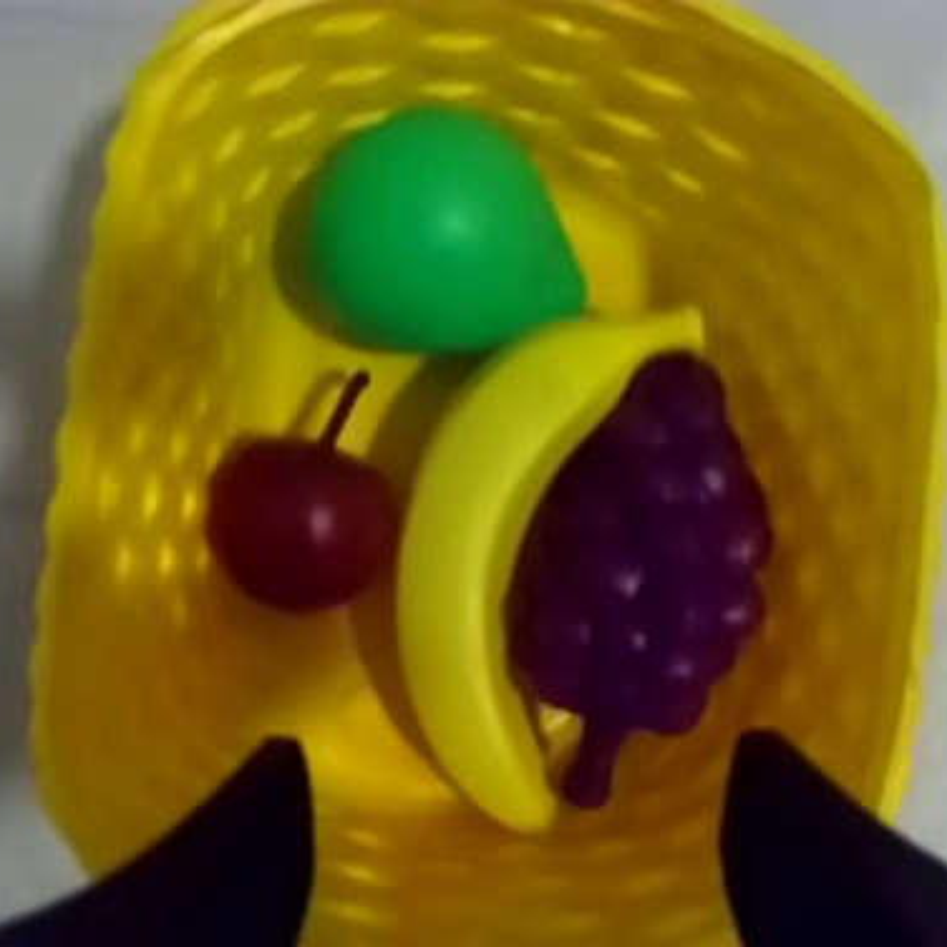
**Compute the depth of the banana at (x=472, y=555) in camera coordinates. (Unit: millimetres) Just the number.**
257

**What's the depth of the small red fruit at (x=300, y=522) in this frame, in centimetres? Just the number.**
25.4

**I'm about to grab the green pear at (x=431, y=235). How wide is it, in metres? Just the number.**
0.072

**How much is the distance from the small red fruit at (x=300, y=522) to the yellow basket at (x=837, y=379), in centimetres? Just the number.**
14.5

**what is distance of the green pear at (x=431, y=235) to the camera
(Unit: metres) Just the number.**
0.250

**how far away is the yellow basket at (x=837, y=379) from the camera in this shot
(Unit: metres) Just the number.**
0.242

